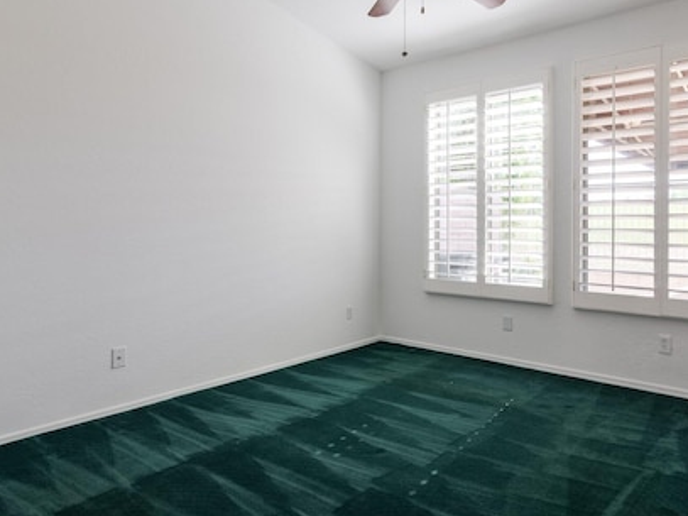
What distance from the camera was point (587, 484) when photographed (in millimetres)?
2244

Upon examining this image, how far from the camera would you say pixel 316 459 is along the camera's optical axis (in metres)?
2.68

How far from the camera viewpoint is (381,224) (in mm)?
5302

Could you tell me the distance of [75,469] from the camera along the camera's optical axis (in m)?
2.67

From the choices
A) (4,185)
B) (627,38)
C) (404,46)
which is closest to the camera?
(4,185)

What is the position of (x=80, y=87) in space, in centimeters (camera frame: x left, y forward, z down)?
(155, 316, -103)

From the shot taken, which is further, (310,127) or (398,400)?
(310,127)

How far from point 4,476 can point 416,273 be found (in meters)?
3.42

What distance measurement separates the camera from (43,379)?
3.11 meters

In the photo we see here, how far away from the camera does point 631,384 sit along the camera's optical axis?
11.6 feet

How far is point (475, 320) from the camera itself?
453 centimetres

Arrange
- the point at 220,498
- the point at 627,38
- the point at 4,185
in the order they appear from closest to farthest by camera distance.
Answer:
the point at 220,498 < the point at 4,185 < the point at 627,38

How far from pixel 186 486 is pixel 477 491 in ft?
4.36

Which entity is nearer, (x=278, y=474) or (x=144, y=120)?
(x=278, y=474)

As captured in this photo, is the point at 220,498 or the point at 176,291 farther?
the point at 176,291

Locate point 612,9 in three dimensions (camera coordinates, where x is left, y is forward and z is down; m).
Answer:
(-2.05, 3.45, -1.90)

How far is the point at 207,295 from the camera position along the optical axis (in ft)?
12.6

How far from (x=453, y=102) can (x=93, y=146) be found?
2995 millimetres

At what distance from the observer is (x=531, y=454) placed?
8.49 ft

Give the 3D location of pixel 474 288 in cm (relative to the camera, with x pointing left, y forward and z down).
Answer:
(-121, 449, 28)

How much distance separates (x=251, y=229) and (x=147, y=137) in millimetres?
1019

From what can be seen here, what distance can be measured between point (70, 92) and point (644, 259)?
391 cm

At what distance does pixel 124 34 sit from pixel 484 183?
2956 millimetres
